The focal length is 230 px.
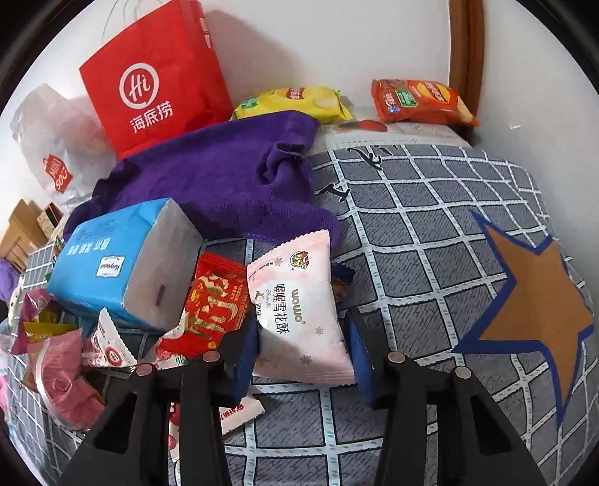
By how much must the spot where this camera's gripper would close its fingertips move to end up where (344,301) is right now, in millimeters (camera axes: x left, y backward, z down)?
(-23, -4, -8)

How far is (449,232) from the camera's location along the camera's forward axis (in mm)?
152

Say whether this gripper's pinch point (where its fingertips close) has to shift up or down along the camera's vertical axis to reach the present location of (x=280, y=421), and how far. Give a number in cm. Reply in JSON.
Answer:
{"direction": "down", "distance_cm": 5.1}

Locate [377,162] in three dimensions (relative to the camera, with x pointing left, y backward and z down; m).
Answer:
(-0.075, -0.213, -0.092)

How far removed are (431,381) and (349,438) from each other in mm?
57

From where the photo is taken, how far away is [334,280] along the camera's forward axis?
0.130 metres

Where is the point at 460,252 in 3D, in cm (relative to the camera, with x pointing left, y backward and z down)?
(-11.3, -13.9, -0.1)

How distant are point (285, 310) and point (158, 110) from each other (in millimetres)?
370

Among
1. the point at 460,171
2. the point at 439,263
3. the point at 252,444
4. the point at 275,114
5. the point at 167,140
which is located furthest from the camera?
the point at 167,140

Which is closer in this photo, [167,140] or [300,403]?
[300,403]

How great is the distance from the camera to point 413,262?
0.141 metres

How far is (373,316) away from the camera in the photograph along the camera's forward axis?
123 millimetres

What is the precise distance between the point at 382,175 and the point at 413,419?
0.662 ft

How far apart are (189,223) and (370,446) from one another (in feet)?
0.614

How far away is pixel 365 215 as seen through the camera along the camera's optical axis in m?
0.168

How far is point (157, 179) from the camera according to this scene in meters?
0.278

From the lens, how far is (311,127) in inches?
9.93

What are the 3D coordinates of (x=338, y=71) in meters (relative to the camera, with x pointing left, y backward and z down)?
(-0.063, -0.322, -0.334)

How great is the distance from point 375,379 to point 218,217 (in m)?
0.144

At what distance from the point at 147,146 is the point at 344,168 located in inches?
13.48

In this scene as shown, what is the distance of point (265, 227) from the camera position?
16.0cm

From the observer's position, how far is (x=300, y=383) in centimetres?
11.0

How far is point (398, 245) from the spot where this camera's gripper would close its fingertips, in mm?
80

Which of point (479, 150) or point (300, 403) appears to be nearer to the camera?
point (300, 403)

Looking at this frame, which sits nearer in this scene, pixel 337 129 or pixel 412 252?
pixel 412 252

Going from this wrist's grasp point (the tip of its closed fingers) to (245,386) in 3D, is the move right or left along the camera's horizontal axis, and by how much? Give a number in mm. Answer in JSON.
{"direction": "left", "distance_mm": 23}

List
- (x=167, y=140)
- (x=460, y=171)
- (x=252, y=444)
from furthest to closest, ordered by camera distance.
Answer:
(x=167, y=140) > (x=460, y=171) > (x=252, y=444)
